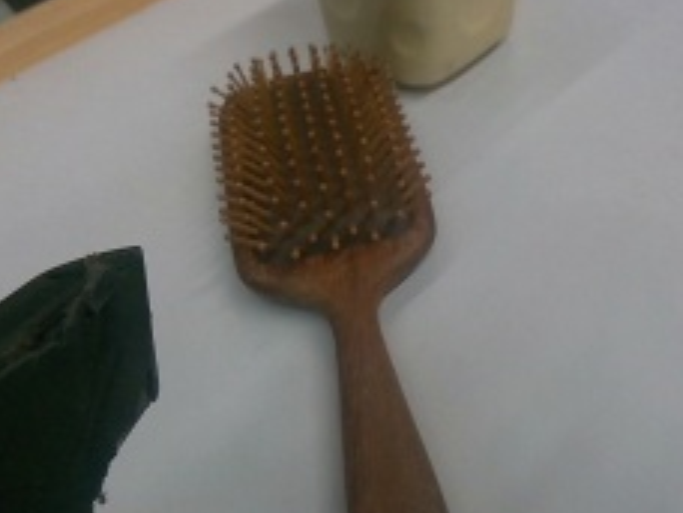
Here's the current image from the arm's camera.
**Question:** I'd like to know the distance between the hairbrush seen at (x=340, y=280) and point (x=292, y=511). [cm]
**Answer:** A string stretched from the hairbrush seen at (x=340, y=280) to point (x=292, y=511) would measure 8.2 cm.

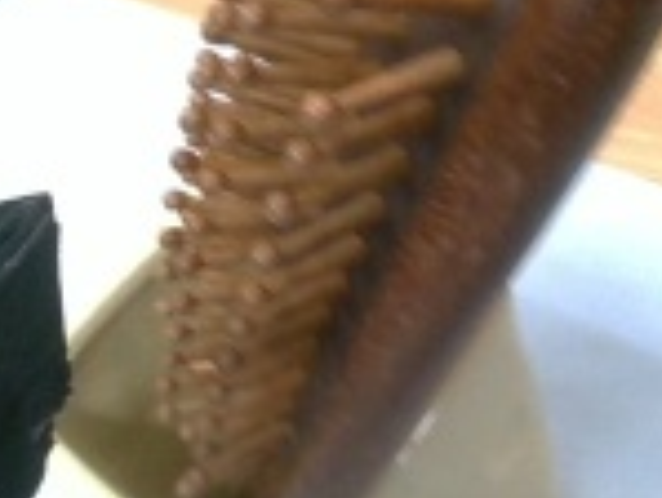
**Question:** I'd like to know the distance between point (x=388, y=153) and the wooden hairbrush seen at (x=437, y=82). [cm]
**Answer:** A string stretched from point (x=388, y=153) to the wooden hairbrush seen at (x=437, y=82) would measure 0.9 cm.

